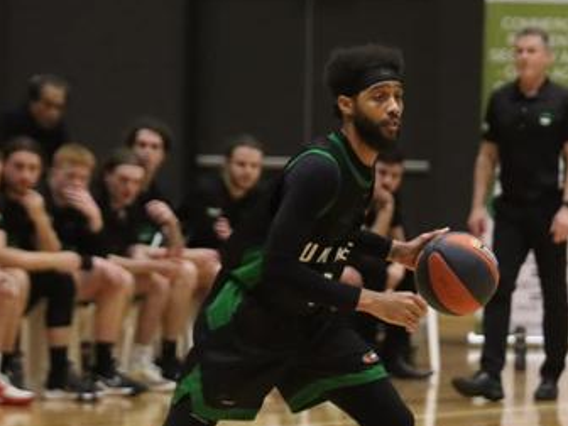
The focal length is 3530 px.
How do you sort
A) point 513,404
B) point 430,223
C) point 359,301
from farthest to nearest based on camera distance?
point 430,223 > point 513,404 > point 359,301

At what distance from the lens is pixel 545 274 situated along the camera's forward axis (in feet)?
56.3

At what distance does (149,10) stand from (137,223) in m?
10.5

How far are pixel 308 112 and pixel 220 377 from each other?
20.6 m

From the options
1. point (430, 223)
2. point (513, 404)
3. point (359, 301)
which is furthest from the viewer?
point (430, 223)

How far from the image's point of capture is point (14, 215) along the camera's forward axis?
17354 millimetres

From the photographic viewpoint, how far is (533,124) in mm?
17279

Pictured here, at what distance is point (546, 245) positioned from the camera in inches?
672

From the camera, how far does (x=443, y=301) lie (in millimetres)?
9298

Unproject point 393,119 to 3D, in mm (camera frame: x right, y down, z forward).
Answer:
(284, -244, 9184)

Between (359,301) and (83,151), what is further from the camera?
(83,151)

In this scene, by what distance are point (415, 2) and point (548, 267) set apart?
12425mm

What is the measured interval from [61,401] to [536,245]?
245cm

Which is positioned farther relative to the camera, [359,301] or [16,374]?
[16,374]

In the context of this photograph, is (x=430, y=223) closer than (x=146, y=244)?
No

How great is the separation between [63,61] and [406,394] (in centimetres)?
1171

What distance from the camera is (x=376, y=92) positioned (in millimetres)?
9209

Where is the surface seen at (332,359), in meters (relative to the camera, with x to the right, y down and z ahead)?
(0.13, 0.38, 9.24)

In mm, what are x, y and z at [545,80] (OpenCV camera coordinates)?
(1294, -657, 17466)

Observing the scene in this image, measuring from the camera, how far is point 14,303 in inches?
667

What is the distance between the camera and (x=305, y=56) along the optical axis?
2955 cm

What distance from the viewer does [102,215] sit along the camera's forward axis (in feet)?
60.0

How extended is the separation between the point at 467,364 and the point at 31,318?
13.8ft
